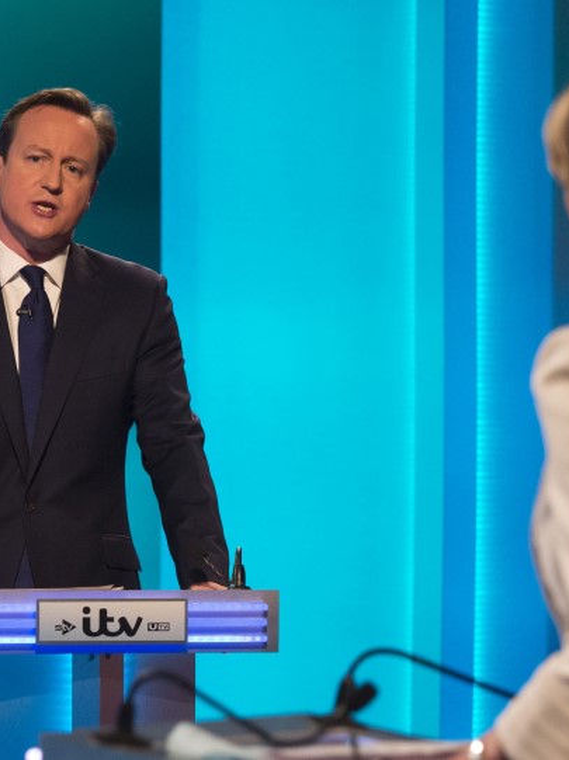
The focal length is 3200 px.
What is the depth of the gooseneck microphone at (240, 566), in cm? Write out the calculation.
Opposite edges: (236, 546), (245, 590)
Real size across the line of sight ≈ 7.5 cm
Size in pixels = √((245 − 236)² + (590 − 546)²) = 45 px
Depth = focal length × real size ÷ size in pixels = 3200 × 7.5 ÷ 45 = 533.3 cm
